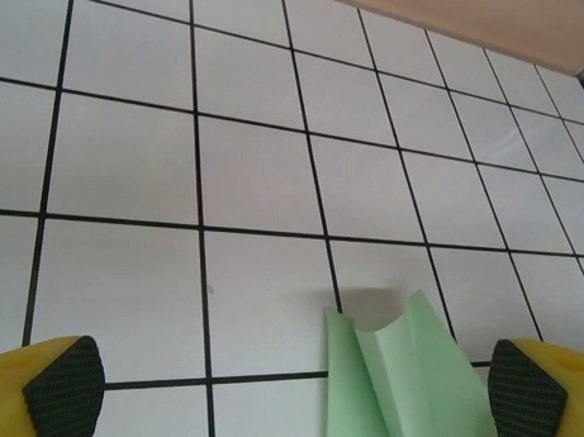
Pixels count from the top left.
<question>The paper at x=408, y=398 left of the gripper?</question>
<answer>No</answer>
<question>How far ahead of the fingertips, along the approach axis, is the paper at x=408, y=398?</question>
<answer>13.7 centimetres</answer>
